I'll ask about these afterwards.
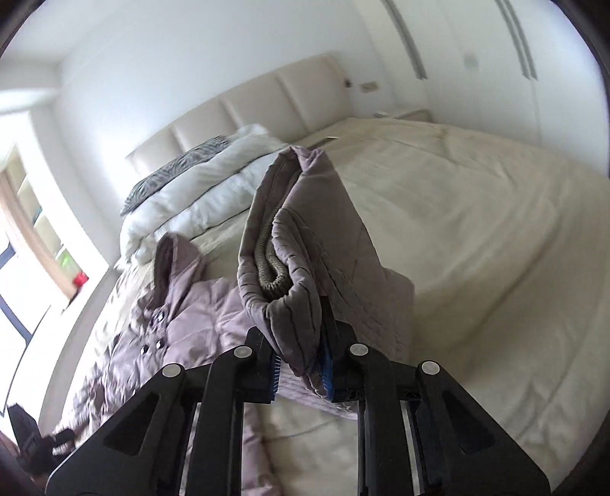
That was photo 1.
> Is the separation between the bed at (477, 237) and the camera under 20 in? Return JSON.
{"value": true}
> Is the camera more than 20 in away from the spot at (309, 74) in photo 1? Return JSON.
{"value": true}
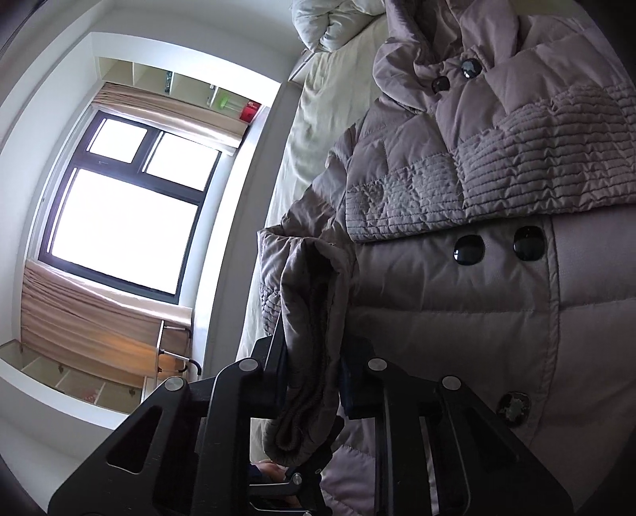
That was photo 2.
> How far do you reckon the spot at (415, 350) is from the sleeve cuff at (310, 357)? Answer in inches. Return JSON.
{"value_in": 4.7}
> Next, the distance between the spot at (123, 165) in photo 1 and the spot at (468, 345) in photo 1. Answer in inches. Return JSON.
{"value_in": 90.2}
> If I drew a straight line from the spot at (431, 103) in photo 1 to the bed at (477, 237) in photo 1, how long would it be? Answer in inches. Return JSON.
{"value_in": 68.3}
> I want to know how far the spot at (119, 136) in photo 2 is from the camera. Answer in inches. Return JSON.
{"value_in": 63.4}
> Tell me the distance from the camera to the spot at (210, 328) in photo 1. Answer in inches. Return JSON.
{"value_in": 14.5}
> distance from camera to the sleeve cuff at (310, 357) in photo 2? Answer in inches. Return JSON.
{"value_in": 3.5}
